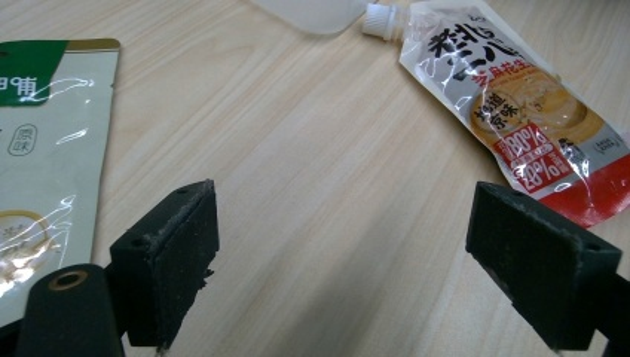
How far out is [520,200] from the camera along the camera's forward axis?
0.08 metres

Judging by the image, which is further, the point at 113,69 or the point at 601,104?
the point at 601,104

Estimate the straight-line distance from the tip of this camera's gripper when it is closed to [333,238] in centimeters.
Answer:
3.4

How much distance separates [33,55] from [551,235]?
23.3cm

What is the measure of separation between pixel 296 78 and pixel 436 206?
0.10m

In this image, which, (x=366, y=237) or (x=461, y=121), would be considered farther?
(x=461, y=121)

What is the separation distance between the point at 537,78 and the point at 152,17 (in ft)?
0.74

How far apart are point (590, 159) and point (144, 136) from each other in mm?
214

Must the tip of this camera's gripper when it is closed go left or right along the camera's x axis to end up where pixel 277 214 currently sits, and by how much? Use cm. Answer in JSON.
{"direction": "left", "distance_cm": 2.7}

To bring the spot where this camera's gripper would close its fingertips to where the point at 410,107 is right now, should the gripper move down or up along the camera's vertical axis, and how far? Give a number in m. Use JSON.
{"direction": "up", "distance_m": 0.047}

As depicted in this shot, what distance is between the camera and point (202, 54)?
0.19 meters

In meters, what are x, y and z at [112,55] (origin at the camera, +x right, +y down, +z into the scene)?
(-0.112, -0.068, 0.176)

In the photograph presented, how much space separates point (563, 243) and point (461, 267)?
3.23 inches

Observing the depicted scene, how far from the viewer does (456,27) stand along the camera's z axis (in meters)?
0.19

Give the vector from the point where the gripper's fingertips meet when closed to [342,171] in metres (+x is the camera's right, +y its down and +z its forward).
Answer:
(0.004, -0.011, 0.045)

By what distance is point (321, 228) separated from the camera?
0.14m

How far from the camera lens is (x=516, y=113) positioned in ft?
0.53

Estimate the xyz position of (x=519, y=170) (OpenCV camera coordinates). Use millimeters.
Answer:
(99, -4, 155)

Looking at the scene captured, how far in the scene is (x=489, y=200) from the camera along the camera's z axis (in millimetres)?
86

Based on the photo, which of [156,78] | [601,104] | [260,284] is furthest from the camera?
[601,104]

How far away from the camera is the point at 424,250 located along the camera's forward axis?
14.3 cm

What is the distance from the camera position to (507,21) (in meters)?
0.23

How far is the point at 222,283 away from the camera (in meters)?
0.13

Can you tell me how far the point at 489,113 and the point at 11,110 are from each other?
0.762 feet

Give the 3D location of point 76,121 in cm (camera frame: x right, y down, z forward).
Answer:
(-11.4, -2.8, 15.3)

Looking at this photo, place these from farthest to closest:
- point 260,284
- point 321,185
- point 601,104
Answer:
point 601,104, point 321,185, point 260,284

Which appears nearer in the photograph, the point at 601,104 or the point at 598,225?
the point at 598,225
